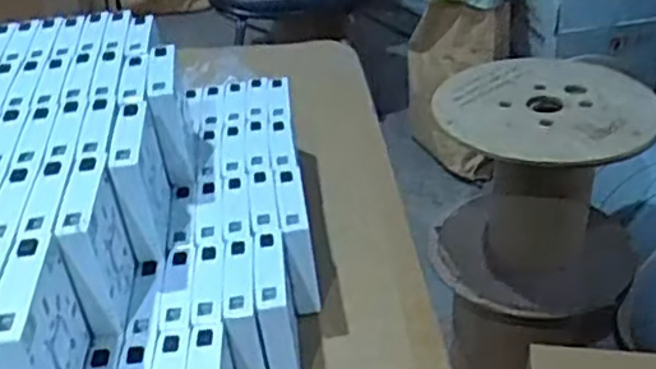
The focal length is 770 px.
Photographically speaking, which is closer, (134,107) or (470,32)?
(134,107)

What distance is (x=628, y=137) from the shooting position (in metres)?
1.122

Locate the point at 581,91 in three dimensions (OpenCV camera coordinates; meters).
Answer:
(0.406, -0.149, 1.244)

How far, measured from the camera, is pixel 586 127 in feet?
3.764

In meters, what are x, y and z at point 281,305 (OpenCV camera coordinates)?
(-0.031, 0.079, 0.505)

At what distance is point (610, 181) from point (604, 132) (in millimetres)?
389

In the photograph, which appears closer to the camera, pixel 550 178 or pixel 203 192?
pixel 203 192

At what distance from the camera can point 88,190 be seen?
19.02 inches

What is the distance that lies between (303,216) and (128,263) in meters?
0.132

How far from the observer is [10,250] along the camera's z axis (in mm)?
431

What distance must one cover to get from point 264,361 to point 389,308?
5.33 inches

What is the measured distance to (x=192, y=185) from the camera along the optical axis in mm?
627

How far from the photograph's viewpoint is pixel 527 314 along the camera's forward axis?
1.246m

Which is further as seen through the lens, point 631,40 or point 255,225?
point 631,40

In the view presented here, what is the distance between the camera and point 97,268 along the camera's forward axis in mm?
475

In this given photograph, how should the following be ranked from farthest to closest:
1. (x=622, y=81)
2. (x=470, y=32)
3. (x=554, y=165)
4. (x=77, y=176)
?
(x=470, y=32), (x=622, y=81), (x=554, y=165), (x=77, y=176)

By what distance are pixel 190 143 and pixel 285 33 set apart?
176.1cm

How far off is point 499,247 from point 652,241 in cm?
25.8

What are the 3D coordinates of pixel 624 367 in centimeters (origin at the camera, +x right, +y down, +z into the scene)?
(42.5, 26.1, 110.7)

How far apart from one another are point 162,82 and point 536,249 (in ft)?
3.123

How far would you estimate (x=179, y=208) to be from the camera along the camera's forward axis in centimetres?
60.7

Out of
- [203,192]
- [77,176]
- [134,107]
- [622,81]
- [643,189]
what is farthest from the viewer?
[643,189]

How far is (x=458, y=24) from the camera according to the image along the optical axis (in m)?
1.890
